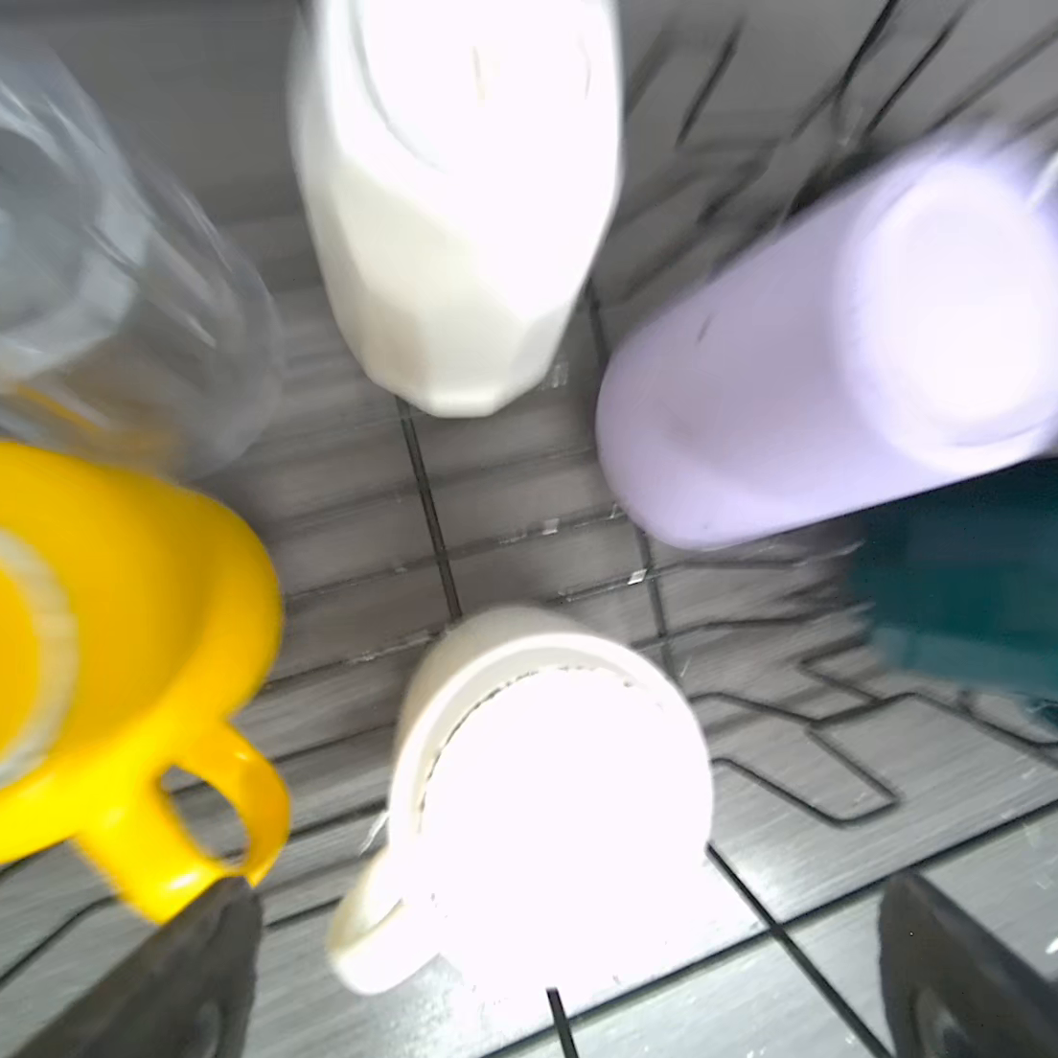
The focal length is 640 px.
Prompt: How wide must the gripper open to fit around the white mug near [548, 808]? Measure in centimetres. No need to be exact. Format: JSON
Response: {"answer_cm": 8}

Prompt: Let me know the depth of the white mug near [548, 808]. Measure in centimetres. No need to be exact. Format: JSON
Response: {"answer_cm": 15}

